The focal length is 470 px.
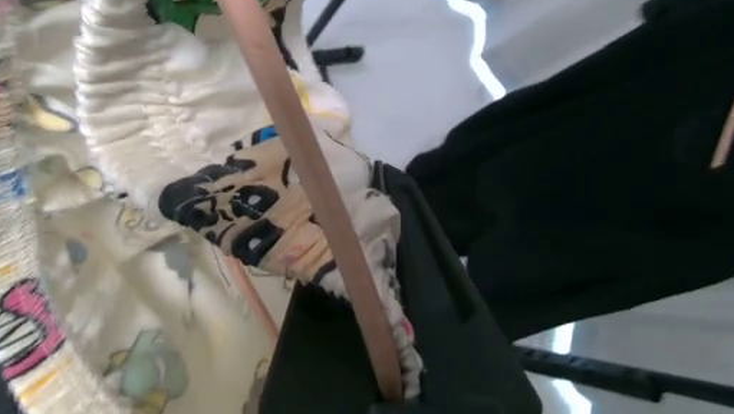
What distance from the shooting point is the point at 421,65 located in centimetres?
133.5

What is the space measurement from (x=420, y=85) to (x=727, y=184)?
99.9 centimetres

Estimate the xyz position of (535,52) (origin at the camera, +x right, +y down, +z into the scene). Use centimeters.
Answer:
(44.4, -41.1, 126.6)

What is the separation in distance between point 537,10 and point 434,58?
288mm

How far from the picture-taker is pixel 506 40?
133.1 centimetres

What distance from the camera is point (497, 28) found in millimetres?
1345

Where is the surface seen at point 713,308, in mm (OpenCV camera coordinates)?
(698, 204, 1012)

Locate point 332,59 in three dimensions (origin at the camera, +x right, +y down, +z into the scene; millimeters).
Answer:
(-91, -391, 1225)

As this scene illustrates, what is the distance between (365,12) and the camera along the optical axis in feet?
4.20

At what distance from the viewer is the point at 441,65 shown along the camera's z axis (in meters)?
1.36

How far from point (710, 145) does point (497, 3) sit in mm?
1055

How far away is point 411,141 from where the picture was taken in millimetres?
1303

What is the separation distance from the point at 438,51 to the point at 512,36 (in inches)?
7.85

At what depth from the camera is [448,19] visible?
1.38m

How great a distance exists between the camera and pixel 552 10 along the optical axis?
1.19m

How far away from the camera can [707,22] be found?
0.49m
